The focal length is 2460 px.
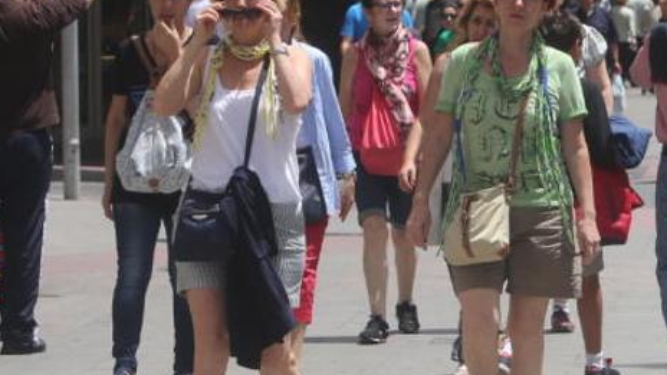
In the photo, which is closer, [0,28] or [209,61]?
[209,61]

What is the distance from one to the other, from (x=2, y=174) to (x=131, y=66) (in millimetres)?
1365

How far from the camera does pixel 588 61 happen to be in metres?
10.9

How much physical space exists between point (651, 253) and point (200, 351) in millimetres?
8268

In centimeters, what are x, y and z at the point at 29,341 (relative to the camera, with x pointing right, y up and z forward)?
(-140, -71, 1130)

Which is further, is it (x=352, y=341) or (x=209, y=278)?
(x=352, y=341)

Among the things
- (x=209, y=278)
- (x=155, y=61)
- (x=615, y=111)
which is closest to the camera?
(x=209, y=278)

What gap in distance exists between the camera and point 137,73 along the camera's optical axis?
10.1 m

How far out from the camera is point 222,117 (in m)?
7.71

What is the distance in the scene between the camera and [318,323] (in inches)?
483

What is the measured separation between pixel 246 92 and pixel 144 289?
2.55m

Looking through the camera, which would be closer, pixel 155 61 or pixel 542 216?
pixel 542 216

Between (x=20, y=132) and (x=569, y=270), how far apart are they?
3.75m

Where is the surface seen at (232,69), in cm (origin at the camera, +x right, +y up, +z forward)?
(-32, 37, 776)

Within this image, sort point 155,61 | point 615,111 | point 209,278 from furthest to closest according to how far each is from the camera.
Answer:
point 615,111 > point 155,61 > point 209,278

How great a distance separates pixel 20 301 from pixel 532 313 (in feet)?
12.4

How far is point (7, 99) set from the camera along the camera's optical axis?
11103 millimetres

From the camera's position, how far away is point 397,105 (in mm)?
11425

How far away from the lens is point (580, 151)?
8.32 metres

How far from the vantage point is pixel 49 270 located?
14809 mm

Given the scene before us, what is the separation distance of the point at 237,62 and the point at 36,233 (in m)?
3.80

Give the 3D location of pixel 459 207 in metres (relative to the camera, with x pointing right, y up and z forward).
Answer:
(0.42, -0.07, 8.15)

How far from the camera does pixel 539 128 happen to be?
817cm
